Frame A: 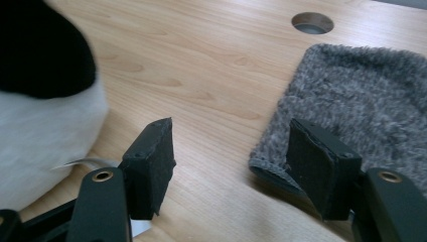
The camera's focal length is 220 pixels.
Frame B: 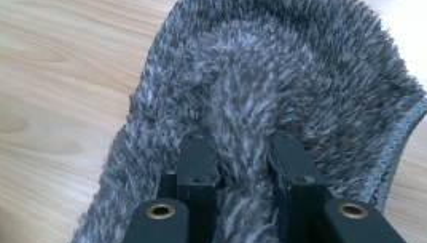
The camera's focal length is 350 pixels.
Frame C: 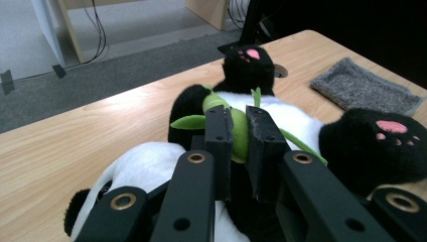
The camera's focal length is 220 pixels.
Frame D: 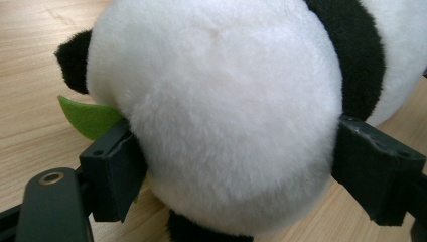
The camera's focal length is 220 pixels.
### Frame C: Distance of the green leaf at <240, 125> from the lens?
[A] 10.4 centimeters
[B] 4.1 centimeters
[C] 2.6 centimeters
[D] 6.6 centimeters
A

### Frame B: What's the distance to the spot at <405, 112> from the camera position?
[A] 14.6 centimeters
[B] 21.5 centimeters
A

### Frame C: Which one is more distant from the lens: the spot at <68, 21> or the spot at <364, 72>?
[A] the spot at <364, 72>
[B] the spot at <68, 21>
B

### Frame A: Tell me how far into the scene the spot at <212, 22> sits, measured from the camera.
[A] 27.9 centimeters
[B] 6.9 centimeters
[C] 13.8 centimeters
A

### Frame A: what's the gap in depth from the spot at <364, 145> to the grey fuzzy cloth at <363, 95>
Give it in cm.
2.6 centimeters.

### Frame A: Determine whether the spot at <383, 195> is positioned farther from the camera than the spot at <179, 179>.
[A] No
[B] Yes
A

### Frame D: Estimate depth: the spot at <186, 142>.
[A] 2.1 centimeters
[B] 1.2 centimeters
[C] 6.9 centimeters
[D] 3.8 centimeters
C

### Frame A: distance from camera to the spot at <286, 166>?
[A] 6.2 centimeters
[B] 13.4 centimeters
B

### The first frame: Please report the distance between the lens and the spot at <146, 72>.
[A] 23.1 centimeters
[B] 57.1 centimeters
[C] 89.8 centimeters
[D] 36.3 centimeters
A

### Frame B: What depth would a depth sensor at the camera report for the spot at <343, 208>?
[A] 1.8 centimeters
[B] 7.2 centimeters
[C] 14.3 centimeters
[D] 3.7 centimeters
B

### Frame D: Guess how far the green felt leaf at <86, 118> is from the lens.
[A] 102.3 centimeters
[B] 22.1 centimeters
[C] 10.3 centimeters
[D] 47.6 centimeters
C

